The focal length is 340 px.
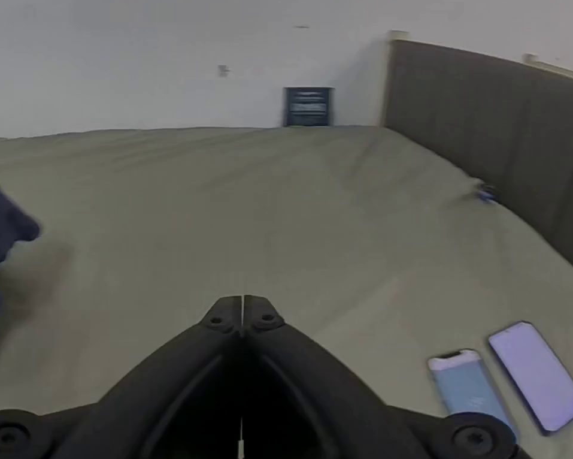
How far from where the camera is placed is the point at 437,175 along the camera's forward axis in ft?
2.392

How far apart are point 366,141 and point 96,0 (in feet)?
3.291

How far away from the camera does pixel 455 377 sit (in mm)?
362

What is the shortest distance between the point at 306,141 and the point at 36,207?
73.4cm

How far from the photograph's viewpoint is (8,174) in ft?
2.184

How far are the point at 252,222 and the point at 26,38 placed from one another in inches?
42.39

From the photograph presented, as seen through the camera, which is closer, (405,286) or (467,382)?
(467,382)

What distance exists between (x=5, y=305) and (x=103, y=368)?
192mm

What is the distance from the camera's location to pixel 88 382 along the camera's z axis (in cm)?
31.8

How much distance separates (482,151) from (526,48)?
1118 mm

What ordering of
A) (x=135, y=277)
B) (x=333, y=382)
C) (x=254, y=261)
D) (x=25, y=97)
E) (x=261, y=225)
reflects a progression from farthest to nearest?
(x=25, y=97), (x=261, y=225), (x=254, y=261), (x=135, y=277), (x=333, y=382)

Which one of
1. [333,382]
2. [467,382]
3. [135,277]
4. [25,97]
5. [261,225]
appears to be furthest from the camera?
[25,97]

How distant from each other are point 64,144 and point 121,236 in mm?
569

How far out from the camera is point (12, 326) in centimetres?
34.4

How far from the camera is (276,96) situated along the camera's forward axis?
1.142 meters

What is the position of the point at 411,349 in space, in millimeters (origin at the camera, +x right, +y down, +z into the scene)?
(156, 153, 402)

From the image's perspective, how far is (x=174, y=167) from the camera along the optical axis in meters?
0.771

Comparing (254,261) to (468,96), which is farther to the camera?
(468,96)

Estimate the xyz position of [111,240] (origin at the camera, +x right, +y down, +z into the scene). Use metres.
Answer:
(-0.290, 0.028, 0.523)

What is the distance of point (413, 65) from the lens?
923 mm

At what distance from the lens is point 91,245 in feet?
1.646

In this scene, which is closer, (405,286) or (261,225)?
(405,286)

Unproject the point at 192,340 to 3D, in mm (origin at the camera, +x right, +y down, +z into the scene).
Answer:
(-25, 31, 89)
